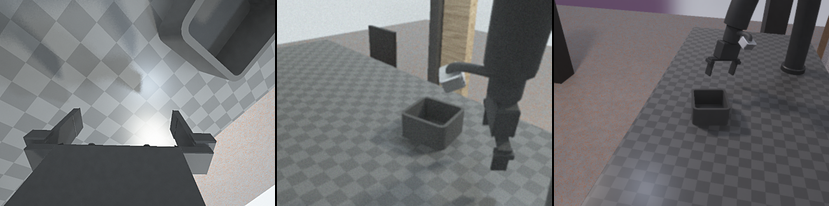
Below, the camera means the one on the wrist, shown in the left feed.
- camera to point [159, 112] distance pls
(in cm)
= 20.7
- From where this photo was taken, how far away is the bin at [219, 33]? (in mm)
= 171
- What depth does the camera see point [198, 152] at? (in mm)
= 81
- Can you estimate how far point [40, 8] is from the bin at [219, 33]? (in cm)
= 20.8
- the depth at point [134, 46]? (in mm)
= 157
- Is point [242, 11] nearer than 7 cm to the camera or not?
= no
